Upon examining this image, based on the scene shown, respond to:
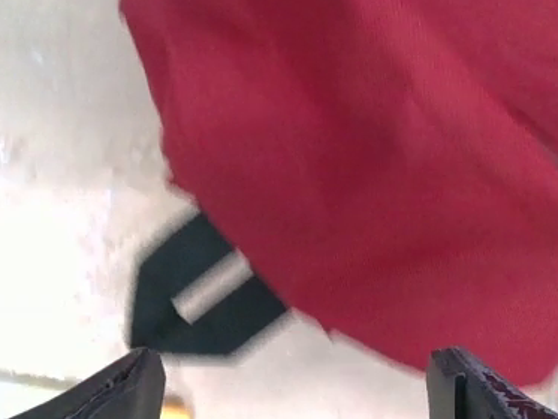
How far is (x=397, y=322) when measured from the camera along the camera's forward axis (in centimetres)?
23.3

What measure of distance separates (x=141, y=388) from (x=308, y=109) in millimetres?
133

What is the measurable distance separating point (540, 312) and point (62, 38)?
312 millimetres

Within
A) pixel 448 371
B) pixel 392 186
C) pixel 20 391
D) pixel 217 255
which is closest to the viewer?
pixel 448 371

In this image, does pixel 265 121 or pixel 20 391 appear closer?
pixel 265 121

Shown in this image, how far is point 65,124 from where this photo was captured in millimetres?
395

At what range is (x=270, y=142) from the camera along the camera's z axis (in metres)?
0.24

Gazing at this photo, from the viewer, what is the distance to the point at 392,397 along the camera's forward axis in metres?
0.44

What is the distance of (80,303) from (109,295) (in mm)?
17

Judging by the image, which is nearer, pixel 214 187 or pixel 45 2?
pixel 214 187

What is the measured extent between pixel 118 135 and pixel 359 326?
0.23 metres

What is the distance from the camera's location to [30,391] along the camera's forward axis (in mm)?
378

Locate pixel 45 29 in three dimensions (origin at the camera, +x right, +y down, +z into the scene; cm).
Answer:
(-13.5, -10.4, 39.5)

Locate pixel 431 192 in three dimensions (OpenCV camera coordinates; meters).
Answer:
(0.053, -0.006, 0.219)

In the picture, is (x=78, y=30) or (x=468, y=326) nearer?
(x=468, y=326)

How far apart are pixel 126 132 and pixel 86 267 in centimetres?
8.5

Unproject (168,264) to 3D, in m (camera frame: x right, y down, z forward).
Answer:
(-0.044, 0.022, 0.263)

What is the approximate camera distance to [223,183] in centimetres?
23.9

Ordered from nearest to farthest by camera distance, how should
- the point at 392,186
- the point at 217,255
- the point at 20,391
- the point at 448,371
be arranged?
the point at 448,371 → the point at 392,186 → the point at 217,255 → the point at 20,391

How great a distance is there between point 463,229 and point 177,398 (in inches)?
9.72

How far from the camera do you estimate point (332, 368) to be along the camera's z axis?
433 millimetres

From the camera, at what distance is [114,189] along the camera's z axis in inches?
15.76

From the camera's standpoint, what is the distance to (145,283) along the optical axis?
0.27m
